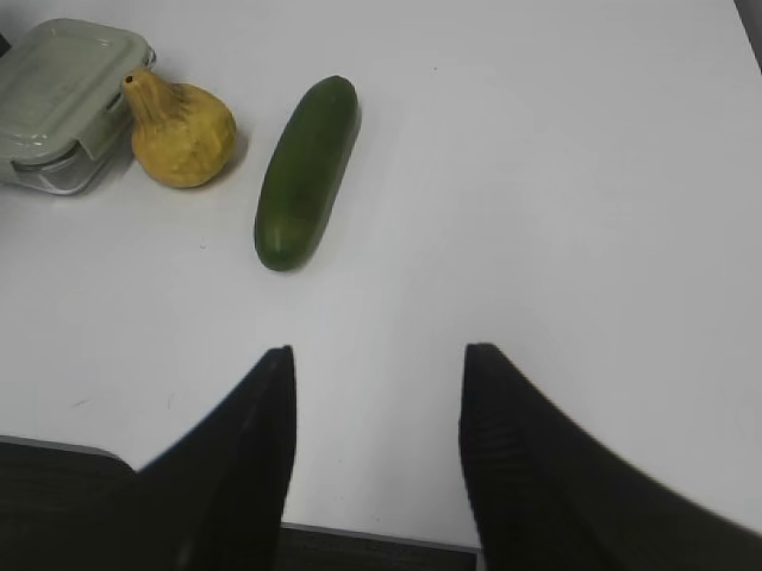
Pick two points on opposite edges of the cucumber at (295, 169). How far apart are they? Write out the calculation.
Physical size: about 5.1 cm
Edges: (271, 161), (338, 184)
Apparent size = sqrt((338 - 271)^2 + (184 - 161)^2) = 71 px
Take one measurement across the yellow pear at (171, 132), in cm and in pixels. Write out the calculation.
Physical size: about 6.9 cm
Edges: (155, 178), (189, 84)
Apparent size = sqrt((189 - 155)^2 + (178 - 84)^2) = 100 px
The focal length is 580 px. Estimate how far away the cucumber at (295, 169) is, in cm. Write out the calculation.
Depth = focal length * physical size / apparent size = 580 * 5.1 / 71 = 41.7 cm
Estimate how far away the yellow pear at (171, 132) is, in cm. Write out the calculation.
Depth = focal length * physical size / apparent size = 580 * 6.9 / 100 = 40.0 cm
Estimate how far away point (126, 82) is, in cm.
37.0
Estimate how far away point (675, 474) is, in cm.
32.4
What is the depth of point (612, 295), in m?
0.39
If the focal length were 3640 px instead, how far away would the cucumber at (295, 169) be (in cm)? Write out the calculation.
Depth = focal length * physical size / apparent size = 3640 * 5.1 / 71 = 261.5 cm
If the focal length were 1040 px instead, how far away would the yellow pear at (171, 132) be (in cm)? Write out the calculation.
Depth = focal length * physical size / apparent size = 1040 * 6.9 / 100 = 71.8 cm
